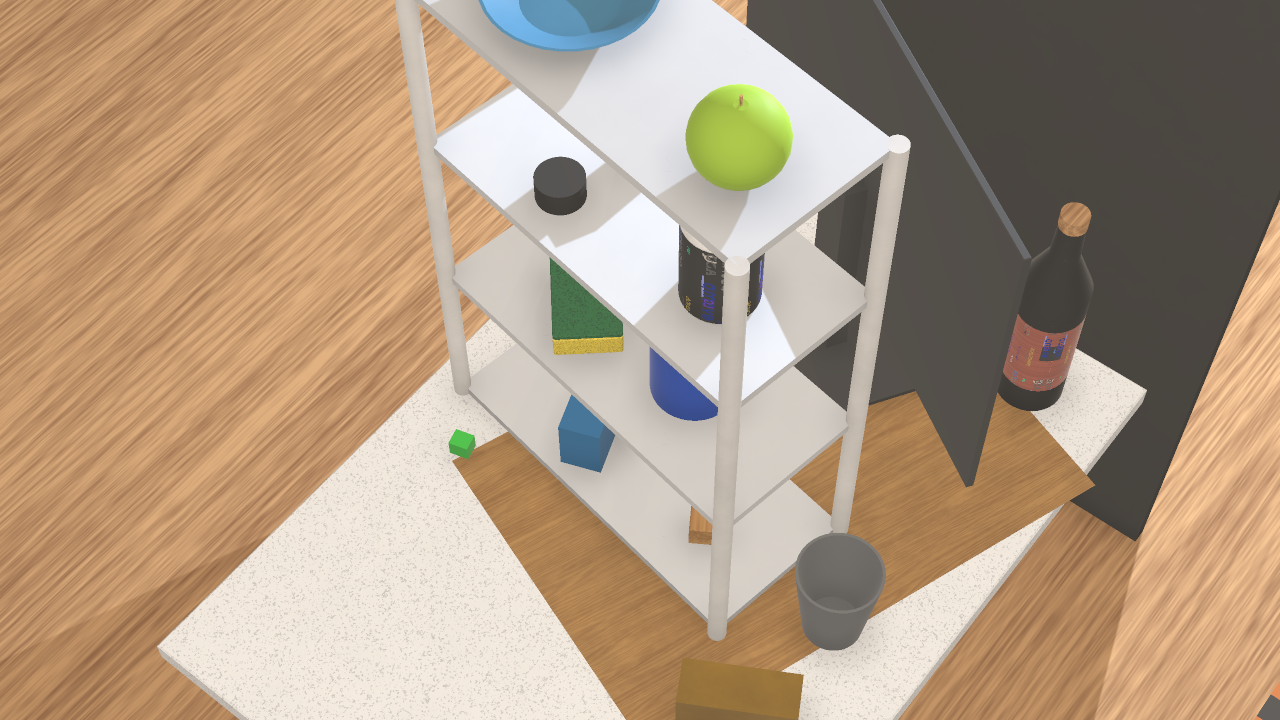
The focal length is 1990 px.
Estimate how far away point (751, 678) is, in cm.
194.5
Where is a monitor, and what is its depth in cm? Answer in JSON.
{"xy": [938, 234], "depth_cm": 185.2}
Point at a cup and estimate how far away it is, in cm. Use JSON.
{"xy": [837, 586], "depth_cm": 204.3}
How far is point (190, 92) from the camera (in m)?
3.29
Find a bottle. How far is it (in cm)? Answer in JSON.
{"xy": [1049, 317], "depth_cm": 204.3}
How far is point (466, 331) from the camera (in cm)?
301.1
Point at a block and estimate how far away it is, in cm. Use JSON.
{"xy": [462, 444], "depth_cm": 214.5}
